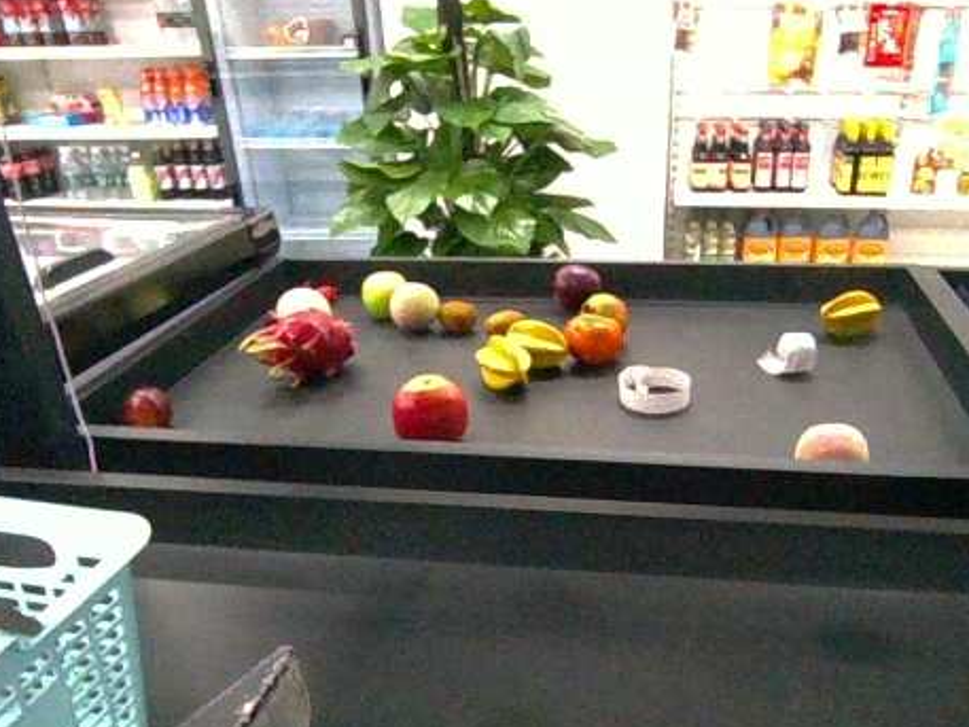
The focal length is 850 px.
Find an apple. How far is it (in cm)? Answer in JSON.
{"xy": [429, 410], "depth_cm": 103.0}
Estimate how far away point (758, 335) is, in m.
1.350
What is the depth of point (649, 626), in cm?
74.8
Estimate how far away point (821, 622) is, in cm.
75.0
